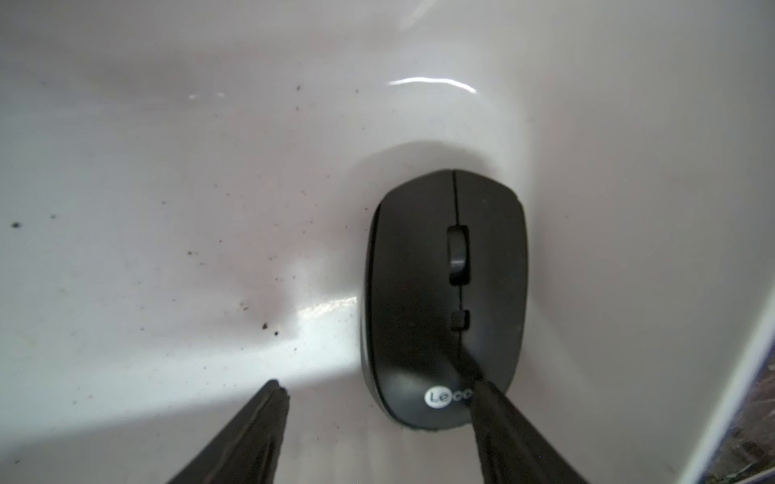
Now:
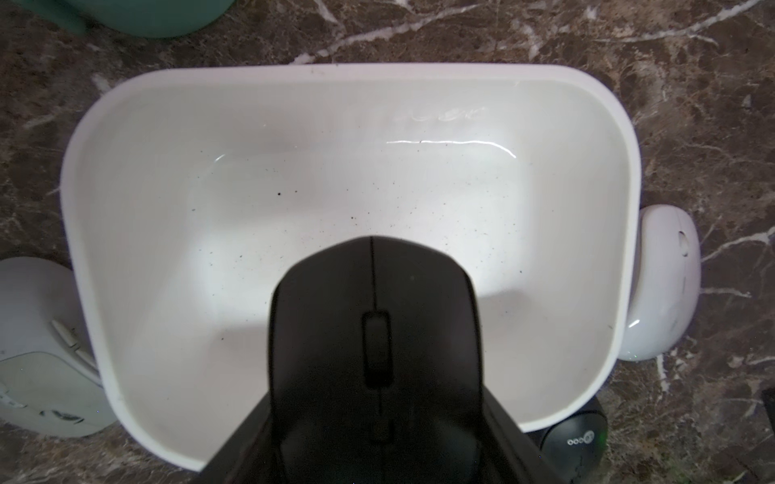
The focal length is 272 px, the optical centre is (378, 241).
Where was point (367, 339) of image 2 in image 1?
moved
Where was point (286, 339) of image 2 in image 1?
moved
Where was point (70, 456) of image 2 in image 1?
out of view
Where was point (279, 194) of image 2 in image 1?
[10, 231]
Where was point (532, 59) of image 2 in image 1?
out of view
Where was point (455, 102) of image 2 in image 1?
out of view
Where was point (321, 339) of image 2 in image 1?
moved
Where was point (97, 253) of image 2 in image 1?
out of view
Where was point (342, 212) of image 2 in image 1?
[163, 252]
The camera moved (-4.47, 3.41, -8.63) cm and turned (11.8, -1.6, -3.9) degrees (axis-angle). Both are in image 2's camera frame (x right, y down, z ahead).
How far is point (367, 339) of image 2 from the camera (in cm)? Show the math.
Match in image 1: it moved, so can't triangulate
Estimated depth ≈ 6.6 cm
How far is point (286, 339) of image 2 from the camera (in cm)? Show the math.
Match in image 1: it moved, so can't triangulate
Estimated depth ≈ 6.7 cm
